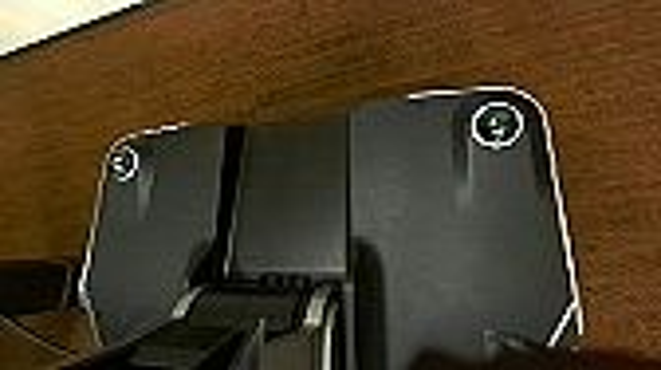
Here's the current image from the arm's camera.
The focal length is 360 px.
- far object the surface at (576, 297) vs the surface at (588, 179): The surface at (588, 179).
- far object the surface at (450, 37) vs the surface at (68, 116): The surface at (68, 116).
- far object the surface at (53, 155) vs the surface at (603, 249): The surface at (53, 155).
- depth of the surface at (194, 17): 91 cm.
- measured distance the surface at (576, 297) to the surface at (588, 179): 32 cm.
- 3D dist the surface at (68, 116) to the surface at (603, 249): 127 cm.
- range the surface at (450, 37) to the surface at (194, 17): 63 cm.
